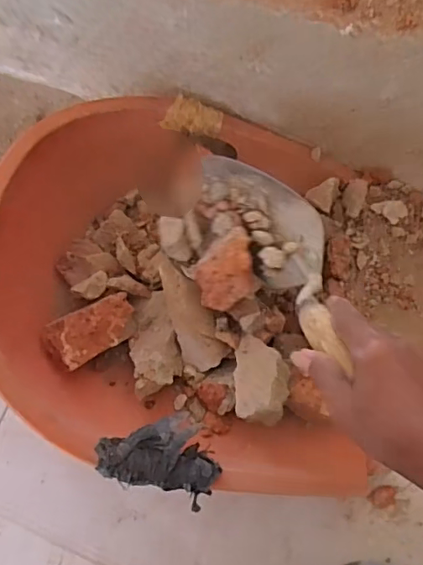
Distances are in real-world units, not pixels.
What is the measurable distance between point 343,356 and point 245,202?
0.546 ft

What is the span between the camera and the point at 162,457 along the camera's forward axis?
0.440 metres

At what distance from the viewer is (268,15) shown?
48.0cm

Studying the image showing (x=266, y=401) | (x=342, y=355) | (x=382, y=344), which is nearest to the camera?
(x=382, y=344)

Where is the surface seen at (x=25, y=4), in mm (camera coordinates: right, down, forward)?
(-204, -305, 576)

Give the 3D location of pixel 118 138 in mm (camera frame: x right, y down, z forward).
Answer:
(-107, -167, 607)

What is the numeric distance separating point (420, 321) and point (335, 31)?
33.1 cm

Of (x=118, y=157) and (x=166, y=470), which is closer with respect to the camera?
(x=166, y=470)

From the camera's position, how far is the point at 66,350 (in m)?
0.536

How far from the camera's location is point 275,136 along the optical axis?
24.24 inches

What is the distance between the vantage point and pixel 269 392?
49.0 centimetres

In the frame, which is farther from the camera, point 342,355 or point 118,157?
point 118,157

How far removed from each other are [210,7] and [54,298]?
0.337m

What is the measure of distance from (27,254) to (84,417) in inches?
6.94

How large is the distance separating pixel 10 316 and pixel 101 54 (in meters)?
0.322

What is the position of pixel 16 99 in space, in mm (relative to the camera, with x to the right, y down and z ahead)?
(-264, -248, 714)

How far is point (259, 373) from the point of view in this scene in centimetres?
50.0

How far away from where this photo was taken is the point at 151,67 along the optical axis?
1.969ft

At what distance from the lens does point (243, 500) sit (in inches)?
20.82

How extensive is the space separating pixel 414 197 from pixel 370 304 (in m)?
0.141

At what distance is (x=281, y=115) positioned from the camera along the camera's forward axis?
60.0 cm

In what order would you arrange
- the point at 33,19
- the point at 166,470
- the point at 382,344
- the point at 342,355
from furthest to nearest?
the point at 33,19 > the point at 166,470 > the point at 342,355 > the point at 382,344

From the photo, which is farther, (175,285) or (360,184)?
(360,184)
